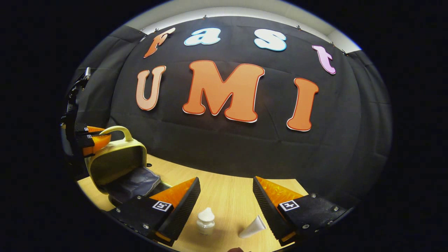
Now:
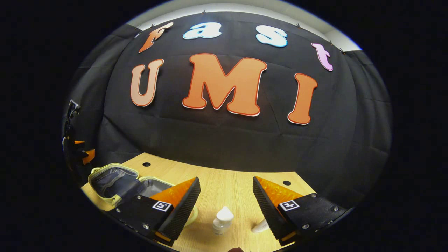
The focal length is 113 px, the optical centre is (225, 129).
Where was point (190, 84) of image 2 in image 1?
[189, 91]
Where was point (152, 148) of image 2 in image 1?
[154, 150]
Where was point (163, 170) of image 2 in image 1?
[164, 171]
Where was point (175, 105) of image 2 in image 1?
[176, 110]
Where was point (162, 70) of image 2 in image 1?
[165, 76]
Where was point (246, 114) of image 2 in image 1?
[243, 121]
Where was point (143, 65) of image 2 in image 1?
[148, 71]
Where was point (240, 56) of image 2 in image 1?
[238, 62]
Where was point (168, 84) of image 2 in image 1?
[170, 90]
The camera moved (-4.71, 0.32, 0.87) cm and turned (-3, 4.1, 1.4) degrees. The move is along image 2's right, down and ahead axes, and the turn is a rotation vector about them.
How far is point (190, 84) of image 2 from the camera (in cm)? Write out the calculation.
In image 1: (189, 91)
Lens distortion: too large to triangulate
Estimated depth: about 45.2 cm
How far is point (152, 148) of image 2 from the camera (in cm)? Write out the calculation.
In image 1: (154, 150)
Lens distortion: too large to triangulate
Estimated depth: about 59.4 cm
